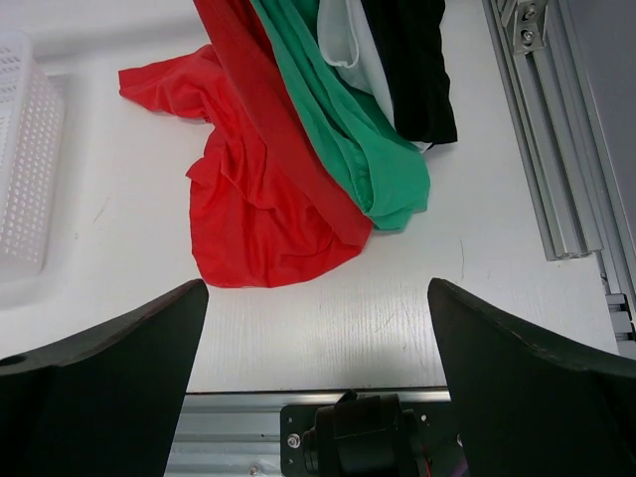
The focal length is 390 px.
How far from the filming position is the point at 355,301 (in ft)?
1.440

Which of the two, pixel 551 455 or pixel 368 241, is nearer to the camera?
pixel 551 455

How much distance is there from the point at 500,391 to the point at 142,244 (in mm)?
496

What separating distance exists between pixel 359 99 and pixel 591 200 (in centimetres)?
26.2

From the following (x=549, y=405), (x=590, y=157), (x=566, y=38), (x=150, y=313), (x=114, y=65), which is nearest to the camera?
(x=549, y=405)

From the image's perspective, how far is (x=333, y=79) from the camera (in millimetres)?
297

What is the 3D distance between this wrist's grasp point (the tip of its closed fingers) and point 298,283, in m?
0.308

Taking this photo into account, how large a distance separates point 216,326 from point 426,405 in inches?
9.84

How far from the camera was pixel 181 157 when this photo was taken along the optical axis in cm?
53.1

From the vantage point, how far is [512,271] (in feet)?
1.376

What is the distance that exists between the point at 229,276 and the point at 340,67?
0.264 m

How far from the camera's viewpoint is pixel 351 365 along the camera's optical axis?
0.422m

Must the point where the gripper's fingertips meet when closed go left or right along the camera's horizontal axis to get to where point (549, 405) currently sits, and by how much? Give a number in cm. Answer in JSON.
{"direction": "right", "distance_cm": 4.5}

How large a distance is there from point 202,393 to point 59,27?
64.3 cm

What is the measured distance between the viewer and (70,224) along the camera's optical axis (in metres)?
0.533

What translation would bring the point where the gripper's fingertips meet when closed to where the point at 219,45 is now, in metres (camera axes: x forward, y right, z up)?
(0.125, -0.070, 0.159)

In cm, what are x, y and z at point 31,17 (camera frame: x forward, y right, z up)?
(65.9, -49.2, 38.7)

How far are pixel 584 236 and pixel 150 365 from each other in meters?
0.419

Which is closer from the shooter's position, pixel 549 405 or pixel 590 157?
pixel 549 405

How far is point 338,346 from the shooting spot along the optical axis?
0.429m

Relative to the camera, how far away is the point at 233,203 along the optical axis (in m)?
0.473

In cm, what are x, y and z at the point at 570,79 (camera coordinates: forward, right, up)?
(44.9, 29.5, 19.3)

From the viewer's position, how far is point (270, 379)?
43.2 cm

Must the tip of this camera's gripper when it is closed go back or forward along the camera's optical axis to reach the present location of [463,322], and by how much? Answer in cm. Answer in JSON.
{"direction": "back", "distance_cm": 3.4}

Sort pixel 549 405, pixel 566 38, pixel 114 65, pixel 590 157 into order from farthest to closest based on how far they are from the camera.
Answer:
pixel 114 65, pixel 566 38, pixel 590 157, pixel 549 405

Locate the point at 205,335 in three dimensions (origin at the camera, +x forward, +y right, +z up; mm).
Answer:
(457, -135, -109)

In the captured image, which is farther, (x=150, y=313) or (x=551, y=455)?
(x=150, y=313)
